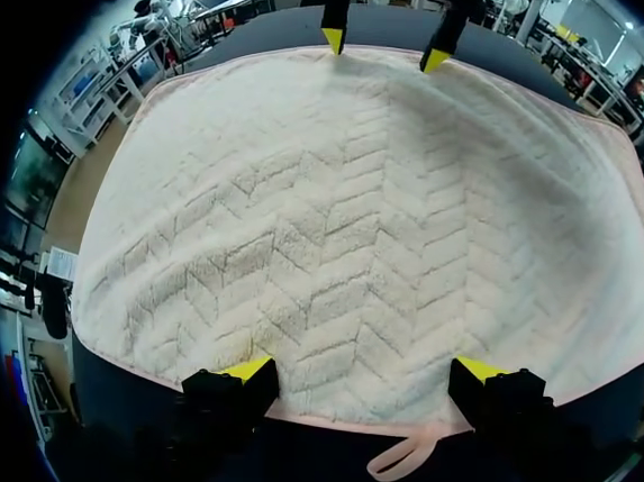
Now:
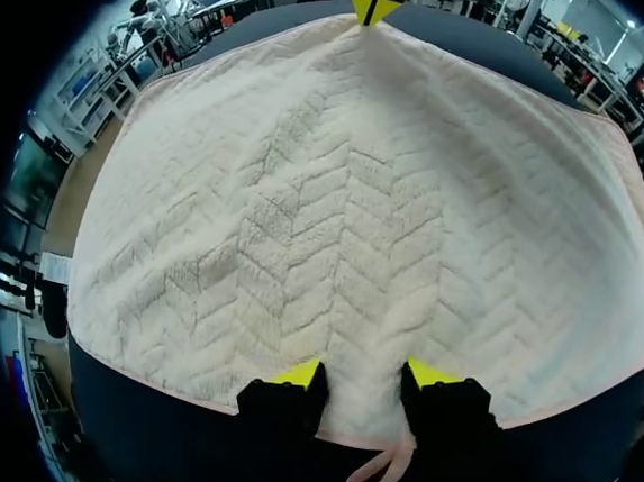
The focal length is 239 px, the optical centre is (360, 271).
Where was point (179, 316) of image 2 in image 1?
[198, 311]
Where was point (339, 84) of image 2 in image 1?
[366, 90]
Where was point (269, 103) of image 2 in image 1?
[293, 103]
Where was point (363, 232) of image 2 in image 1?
[396, 231]
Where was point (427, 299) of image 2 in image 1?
[457, 297]
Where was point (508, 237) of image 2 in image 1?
[527, 240]
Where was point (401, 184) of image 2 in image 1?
[430, 187]
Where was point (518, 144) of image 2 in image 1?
[533, 152]
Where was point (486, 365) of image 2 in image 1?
[511, 356]
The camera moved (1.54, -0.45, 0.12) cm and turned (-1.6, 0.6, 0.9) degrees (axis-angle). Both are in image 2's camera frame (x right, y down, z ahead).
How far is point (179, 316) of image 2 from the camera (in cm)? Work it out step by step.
Same point in image 1: (198, 311)
Lens distortion: too large to triangulate
Depth ≈ 10.5 cm
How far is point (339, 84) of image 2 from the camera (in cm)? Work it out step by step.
Same point in image 1: (366, 90)
Lens distortion: too large to triangulate
Depth ≈ 14.5 cm
